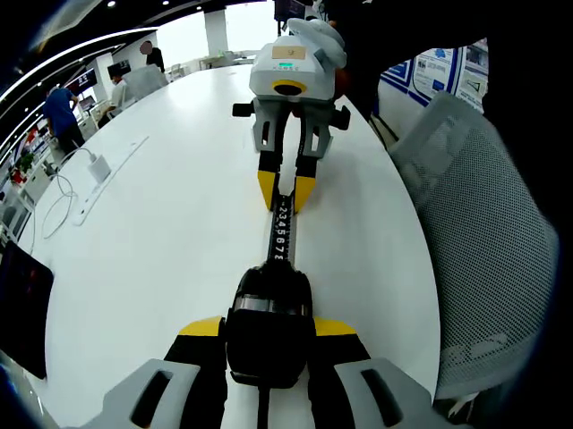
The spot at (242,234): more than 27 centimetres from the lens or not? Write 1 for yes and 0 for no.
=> 0
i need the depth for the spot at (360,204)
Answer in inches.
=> 9.3 inches
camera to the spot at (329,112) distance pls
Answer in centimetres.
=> 16.5 centimetres
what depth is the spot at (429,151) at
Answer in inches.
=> 9.4 inches
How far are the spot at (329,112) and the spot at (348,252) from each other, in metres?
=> 0.151 metres
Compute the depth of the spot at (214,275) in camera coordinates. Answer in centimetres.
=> 18.1 centimetres
